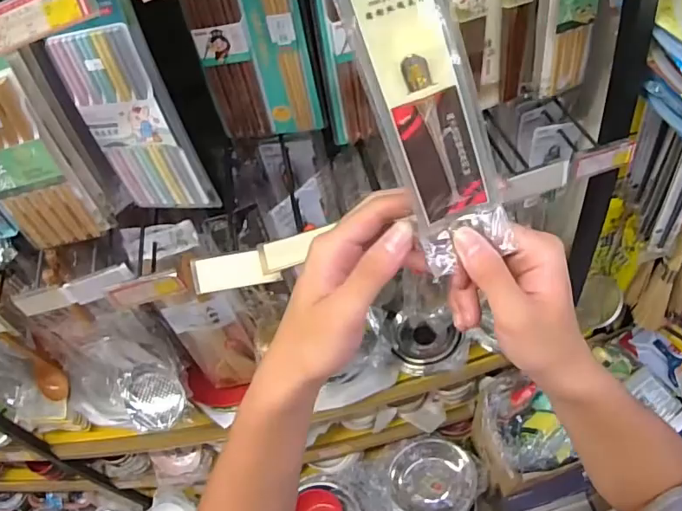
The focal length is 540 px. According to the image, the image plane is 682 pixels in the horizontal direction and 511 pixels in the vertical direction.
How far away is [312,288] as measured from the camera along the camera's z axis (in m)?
0.32

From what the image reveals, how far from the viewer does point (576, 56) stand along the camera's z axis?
0.58 meters

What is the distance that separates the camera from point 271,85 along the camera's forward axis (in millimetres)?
627

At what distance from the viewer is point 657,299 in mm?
955

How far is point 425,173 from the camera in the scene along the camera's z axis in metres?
0.30

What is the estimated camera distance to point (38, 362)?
0.91 meters

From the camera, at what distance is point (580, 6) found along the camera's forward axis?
0.51m

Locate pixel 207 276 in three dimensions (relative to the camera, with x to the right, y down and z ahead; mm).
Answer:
(-149, 27, 584)

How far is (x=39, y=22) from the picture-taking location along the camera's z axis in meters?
0.34

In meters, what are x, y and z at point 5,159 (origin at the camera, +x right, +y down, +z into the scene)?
(-0.368, -0.085, 0.490)

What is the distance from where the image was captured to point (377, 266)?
29.8cm

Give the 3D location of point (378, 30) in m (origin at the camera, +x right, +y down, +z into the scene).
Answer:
(0.018, -0.113, 0.252)

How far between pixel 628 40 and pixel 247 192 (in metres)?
0.57
